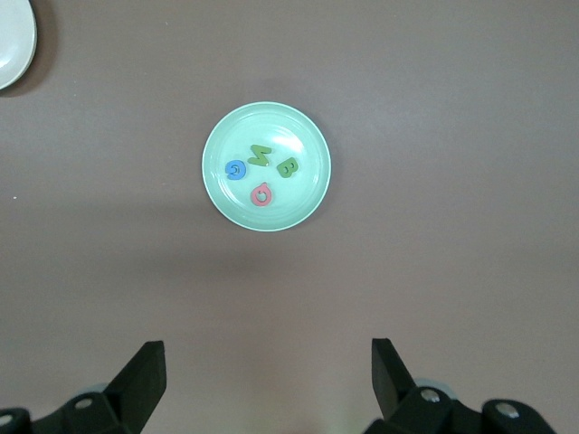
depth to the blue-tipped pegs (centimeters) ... Blue-tipped pegs not found
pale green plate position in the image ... 303,193
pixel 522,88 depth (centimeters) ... 54
